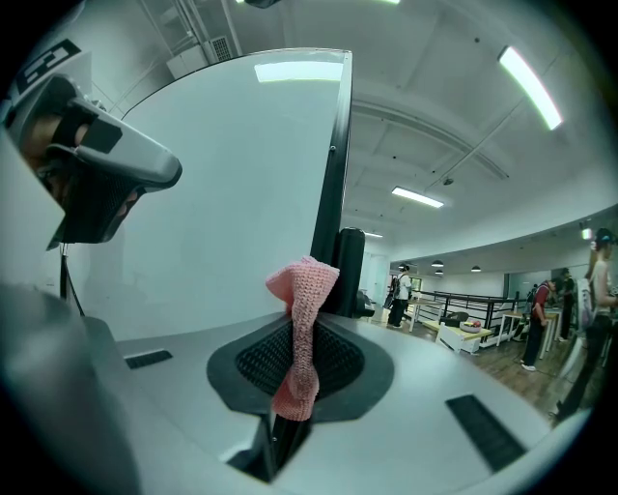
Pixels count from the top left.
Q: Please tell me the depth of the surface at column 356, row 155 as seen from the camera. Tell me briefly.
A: In this image, the depth of the surface at column 356, row 155 is roughly 2.660 metres.
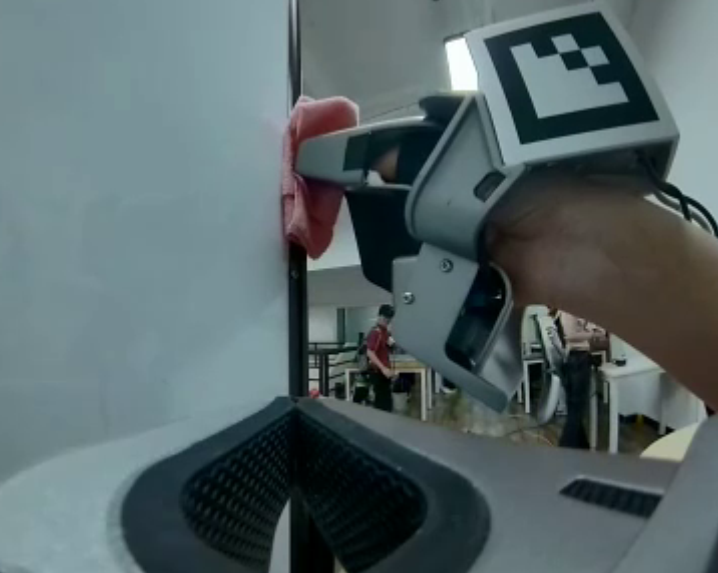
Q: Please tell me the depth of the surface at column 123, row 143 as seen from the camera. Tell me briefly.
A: In this image, the depth of the surface at column 123, row 143 is roughly 0.089 metres.
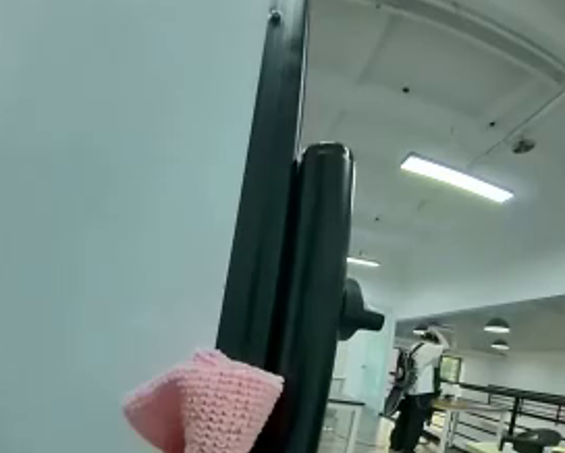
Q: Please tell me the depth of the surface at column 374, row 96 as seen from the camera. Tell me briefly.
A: In this image, the depth of the surface at column 374, row 96 is roughly 3.149 metres.
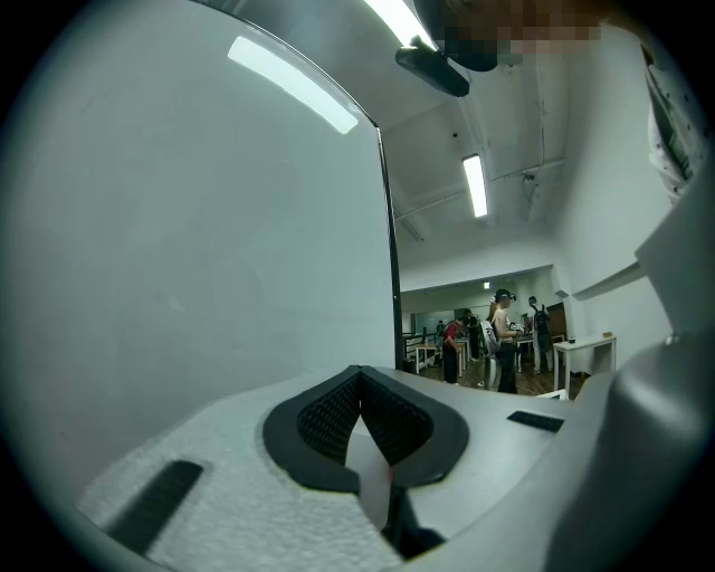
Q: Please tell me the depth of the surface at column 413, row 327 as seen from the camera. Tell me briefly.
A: In this image, the depth of the surface at column 413, row 327 is roughly 5.326 metres.
